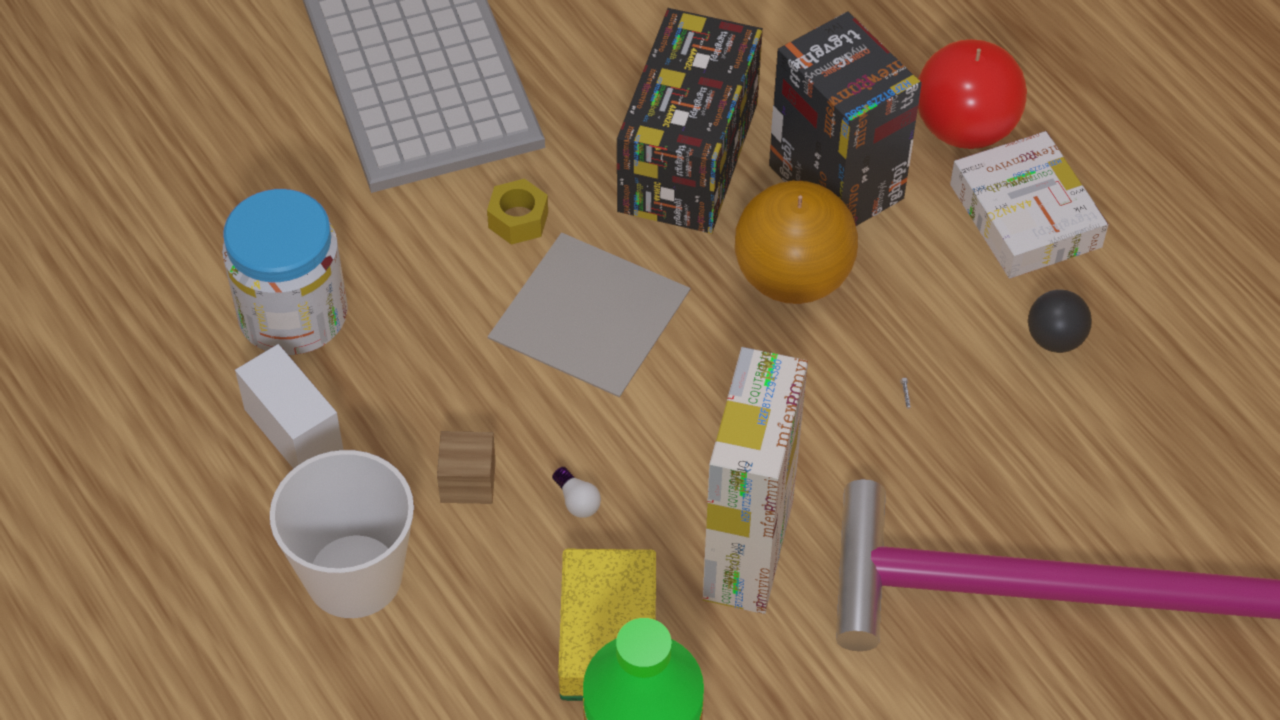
The image puts the jar @ (284, 271) at a depth of 1.5 m.
The sponge @ (600, 605) and the bulb @ (577, 493) are 0.1 m apart.
The distance from the camera to the sponge @ (600, 605) is 1.5 m.
Measured in 3D, the distance from point (707, 214) to the jar @ (284, 271) is 0.3 m.
The estimated depth of point (630, 174) from the camera is 1.6 m.
Point (1139, 652) is at a depth of 1.5 m.
Seen from the camera, the cube @ (466, 467) lies at a depth of 1.5 m.
The camera's distance to the bulb @ (577, 493) comes out to 1.5 m.
